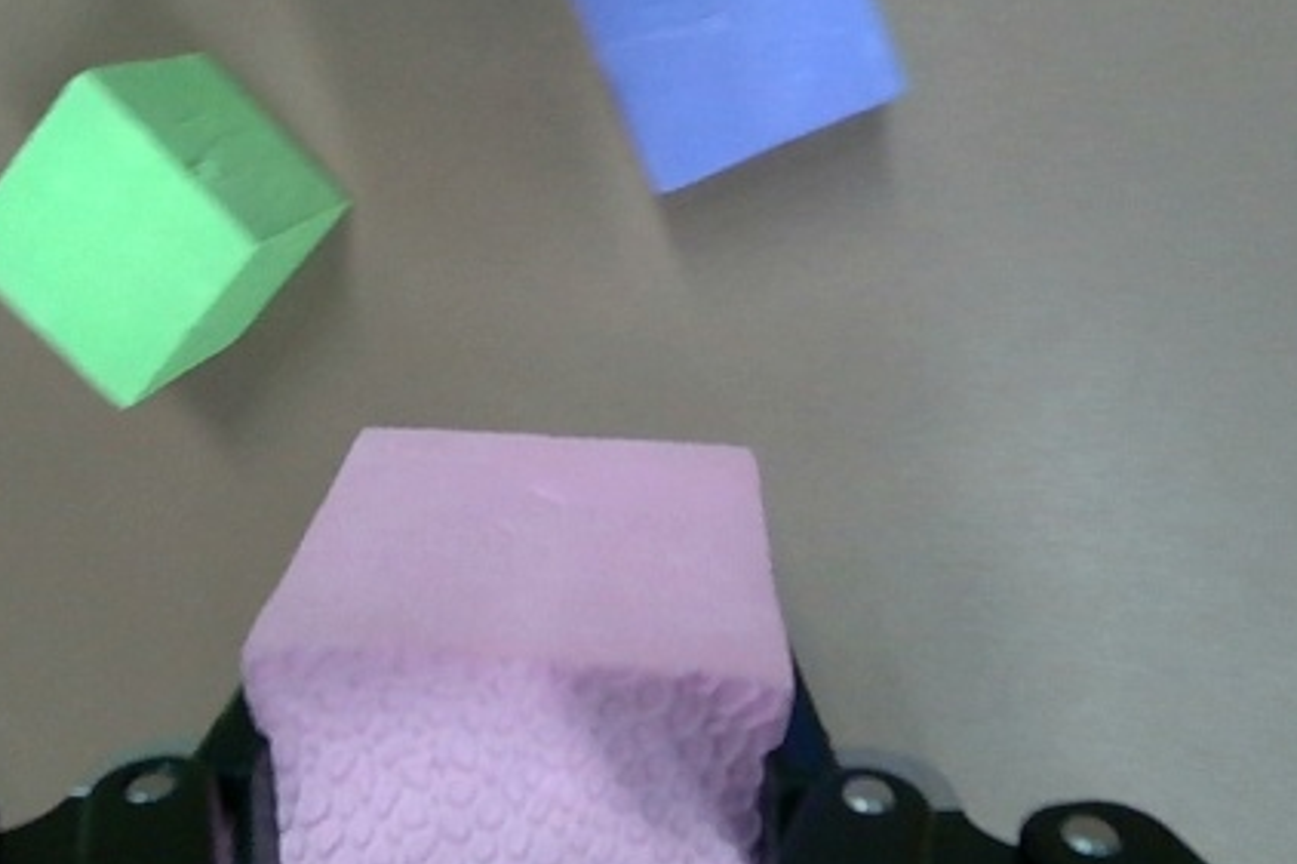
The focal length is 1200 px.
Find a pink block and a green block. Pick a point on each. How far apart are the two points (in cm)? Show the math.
Pink block: at (527, 582), depth ≈ 15.3 cm
Green block: at (145, 222), depth ≈ 28.4 cm
Offset across the image ≈ 11.3 cm
Depth offset = 28.4 - 15.3 = 13.1 cm
Straight-line distance = √(offset across the image² + depth offset²) = √(11.3² + 13.1²) = 17.3 cm
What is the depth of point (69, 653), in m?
0.389
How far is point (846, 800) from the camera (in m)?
0.114
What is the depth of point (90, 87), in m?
0.278
